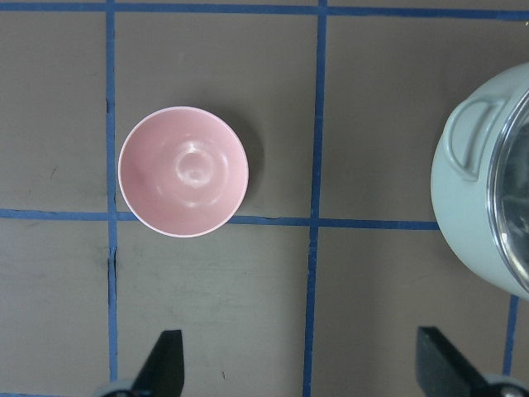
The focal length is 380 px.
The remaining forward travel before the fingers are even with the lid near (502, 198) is 0.163 m.
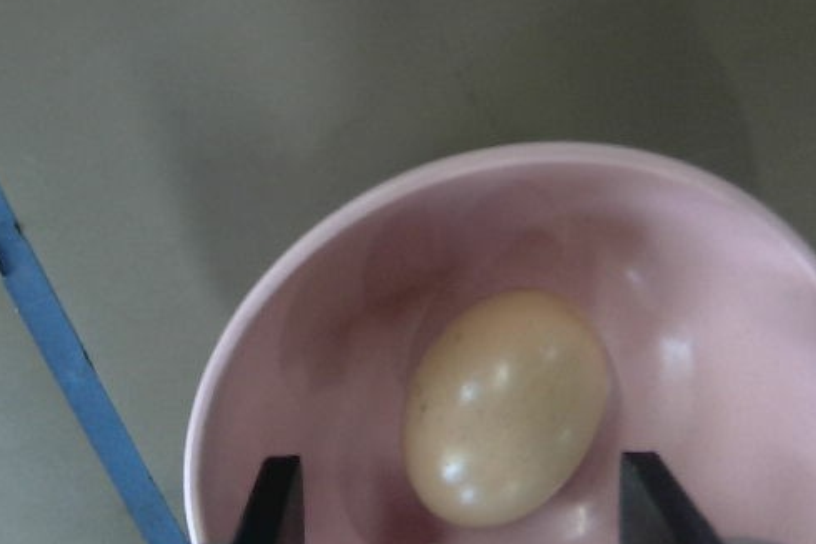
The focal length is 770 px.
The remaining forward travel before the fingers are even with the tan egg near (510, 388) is 0.015 m.
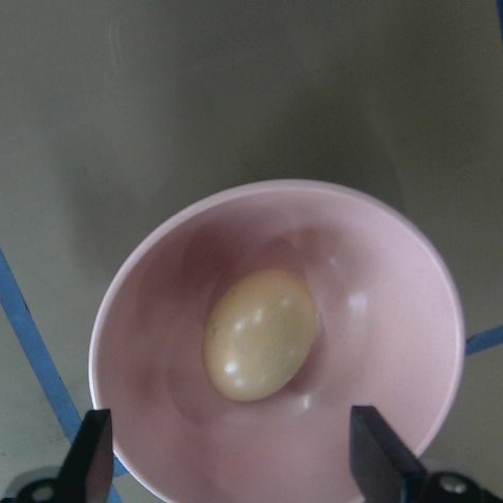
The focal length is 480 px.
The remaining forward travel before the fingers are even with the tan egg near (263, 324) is 0.039 m.
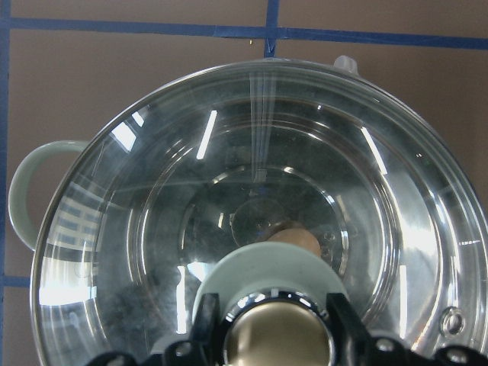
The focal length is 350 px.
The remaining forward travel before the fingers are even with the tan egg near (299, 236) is 0.124 m.
